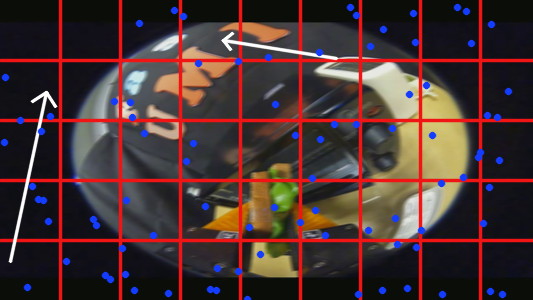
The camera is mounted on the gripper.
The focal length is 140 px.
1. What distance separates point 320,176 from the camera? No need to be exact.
Depth: 23 centimeters.
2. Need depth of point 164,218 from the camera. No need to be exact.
Roughly 69 centimeters.
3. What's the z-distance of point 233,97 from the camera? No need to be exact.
The depth is 59 centimeters.
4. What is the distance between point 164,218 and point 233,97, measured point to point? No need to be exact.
About 107 centimeters.
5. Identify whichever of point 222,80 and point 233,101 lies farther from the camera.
point 233,101
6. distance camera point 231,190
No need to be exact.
About 33 centimeters.
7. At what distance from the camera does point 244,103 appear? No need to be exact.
Somewhere near 62 centimeters.
